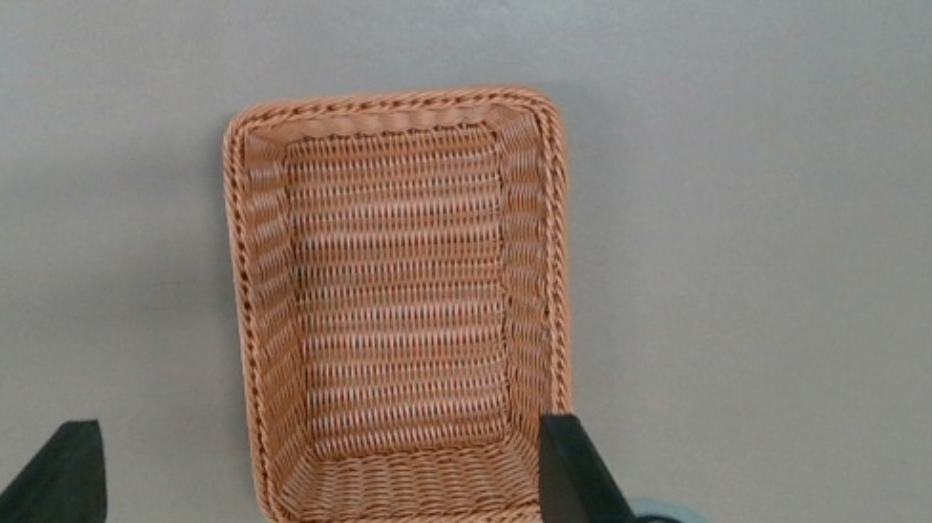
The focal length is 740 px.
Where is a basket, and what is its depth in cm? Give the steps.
Location: (398, 220)
Edge pixels: (240, 324), (566, 301)
Size in pixels = √((566 - 240)² + (324 - 301)²) = 327 px
Actual size ≈ 24.3 cm
Distance from the camera = focal length × actual size / size in pixels = 740 × 24.3 / 327 = 55.0 cm
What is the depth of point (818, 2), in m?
0.56
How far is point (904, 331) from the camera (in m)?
0.60
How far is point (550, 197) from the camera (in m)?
0.53
